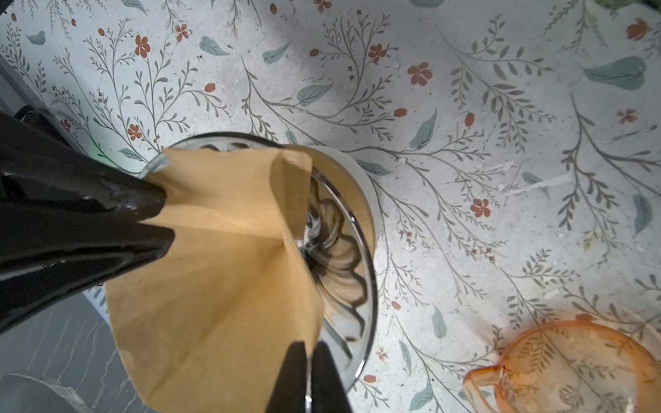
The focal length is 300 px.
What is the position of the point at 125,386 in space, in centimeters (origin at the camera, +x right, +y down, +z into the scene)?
(-23.9, 19.5, 34.9)

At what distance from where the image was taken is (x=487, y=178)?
23.2 centimetres

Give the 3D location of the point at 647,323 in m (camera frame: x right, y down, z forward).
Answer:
(0.218, 0.075, 0.231)

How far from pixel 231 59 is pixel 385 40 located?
132 mm

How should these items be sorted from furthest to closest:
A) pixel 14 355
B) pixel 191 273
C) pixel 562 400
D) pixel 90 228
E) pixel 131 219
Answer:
pixel 14 355 → pixel 562 400 → pixel 191 273 → pixel 131 219 → pixel 90 228

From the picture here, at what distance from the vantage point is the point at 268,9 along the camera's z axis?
240 mm

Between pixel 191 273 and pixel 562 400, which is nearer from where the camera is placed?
pixel 191 273

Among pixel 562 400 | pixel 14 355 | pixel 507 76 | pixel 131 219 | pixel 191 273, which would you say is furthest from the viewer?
pixel 14 355

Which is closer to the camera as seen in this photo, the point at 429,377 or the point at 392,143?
the point at 392,143

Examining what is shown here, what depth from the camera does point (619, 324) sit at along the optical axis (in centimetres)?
23.5

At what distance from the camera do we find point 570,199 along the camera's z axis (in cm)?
22.4

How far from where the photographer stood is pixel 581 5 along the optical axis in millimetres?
201

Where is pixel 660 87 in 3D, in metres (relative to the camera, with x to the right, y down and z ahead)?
(0.208, -0.071, 0.202)

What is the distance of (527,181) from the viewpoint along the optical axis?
0.746 ft

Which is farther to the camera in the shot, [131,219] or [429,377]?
[429,377]

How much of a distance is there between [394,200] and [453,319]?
0.335 ft

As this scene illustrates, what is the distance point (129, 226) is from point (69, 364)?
420 millimetres

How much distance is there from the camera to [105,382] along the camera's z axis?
1.166 feet

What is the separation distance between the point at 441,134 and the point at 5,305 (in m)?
0.245

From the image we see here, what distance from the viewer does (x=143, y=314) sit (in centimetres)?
12.7

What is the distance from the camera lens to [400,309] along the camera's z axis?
0.871 ft

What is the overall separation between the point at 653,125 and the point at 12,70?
1.913 feet
